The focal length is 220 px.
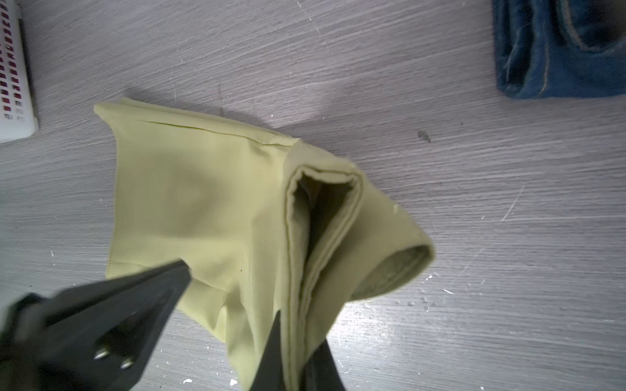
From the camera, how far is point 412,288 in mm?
196

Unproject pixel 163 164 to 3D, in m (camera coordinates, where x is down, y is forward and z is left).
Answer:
(-0.037, 0.264, 0.162)

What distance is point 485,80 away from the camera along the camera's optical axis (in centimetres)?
16.7

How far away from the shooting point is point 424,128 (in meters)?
0.18

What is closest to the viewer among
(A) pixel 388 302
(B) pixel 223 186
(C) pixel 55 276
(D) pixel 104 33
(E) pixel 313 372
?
(E) pixel 313 372

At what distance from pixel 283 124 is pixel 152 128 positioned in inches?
6.25

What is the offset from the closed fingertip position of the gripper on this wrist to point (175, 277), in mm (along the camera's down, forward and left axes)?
(7, 74, 94)

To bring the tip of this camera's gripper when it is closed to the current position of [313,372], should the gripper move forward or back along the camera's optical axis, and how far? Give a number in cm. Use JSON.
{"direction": "back", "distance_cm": 3.2}

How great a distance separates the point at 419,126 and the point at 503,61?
6.4cm

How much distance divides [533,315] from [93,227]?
0.52m

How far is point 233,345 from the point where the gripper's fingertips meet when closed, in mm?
198

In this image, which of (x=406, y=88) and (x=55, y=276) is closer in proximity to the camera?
(x=406, y=88)

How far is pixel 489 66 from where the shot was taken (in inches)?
6.53

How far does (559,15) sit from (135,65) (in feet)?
1.28

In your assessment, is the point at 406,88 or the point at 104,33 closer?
the point at 406,88

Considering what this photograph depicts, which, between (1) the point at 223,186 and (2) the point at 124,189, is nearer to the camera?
(1) the point at 223,186

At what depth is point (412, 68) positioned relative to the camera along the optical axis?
18.2cm

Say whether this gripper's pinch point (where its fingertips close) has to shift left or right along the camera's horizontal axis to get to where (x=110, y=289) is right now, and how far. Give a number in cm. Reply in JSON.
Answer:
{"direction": "left", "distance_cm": 12.7}

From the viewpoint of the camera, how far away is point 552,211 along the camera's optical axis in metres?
0.16

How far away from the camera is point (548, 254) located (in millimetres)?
164

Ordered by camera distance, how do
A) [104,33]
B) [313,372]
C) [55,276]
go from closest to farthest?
1. [313,372]
2. [104,33]
3. [55,276]

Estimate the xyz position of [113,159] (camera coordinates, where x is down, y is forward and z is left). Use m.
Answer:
(-0.050, 0.302, 0.254)

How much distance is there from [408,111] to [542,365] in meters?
0.21

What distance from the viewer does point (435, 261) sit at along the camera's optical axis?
189mm

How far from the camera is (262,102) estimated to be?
0.741 feet

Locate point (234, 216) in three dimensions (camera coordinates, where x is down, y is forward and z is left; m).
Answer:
(0.019, 0.239, 0.071)

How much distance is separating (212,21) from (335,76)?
0.492 ft
